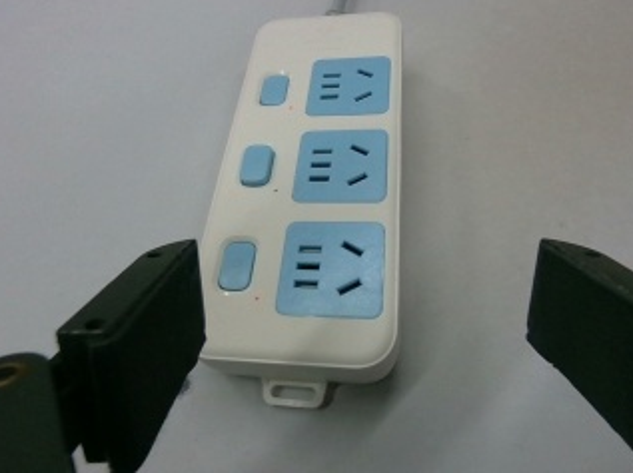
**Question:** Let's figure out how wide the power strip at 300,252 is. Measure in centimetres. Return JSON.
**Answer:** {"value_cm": 6.9}

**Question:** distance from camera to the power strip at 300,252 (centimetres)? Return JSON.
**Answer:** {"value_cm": 14.9}

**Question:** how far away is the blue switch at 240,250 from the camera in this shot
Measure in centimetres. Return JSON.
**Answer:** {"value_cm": 15.3}

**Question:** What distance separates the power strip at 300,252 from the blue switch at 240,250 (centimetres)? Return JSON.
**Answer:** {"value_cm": 2.2}

